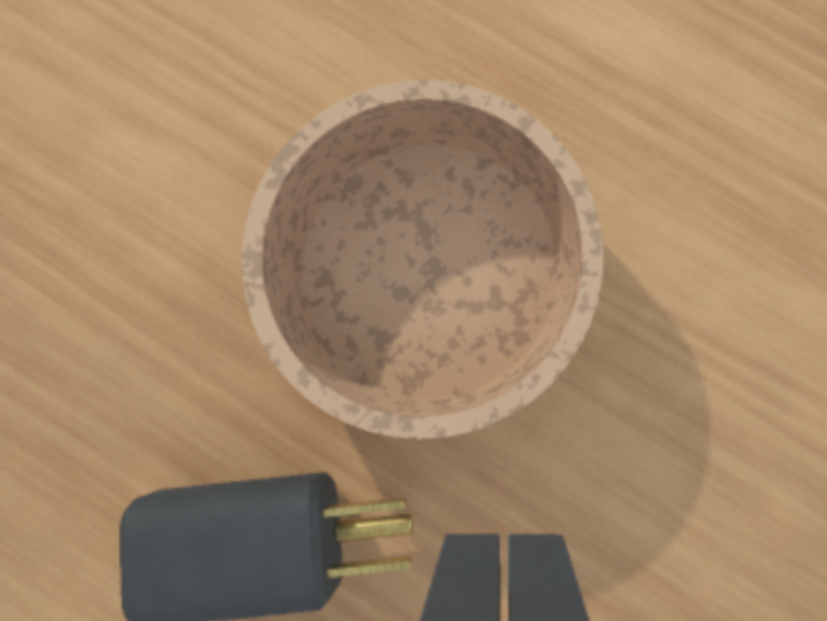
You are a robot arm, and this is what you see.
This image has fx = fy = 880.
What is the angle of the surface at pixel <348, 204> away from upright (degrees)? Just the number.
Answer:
90
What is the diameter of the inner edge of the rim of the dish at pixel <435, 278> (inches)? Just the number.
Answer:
2.8
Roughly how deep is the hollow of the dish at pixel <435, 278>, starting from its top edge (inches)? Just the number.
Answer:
1.1
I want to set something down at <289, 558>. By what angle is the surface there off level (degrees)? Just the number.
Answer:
0
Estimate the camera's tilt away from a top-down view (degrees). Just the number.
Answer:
6
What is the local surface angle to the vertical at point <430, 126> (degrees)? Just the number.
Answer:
9
